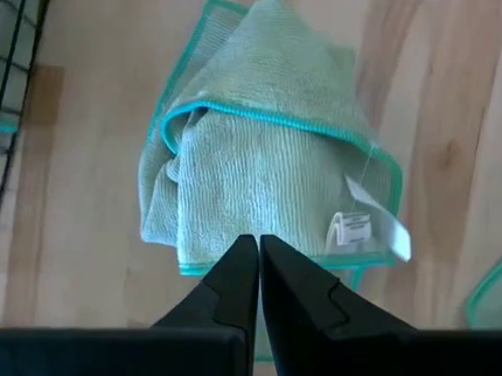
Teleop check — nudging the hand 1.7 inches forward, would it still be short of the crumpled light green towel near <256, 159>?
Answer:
yep
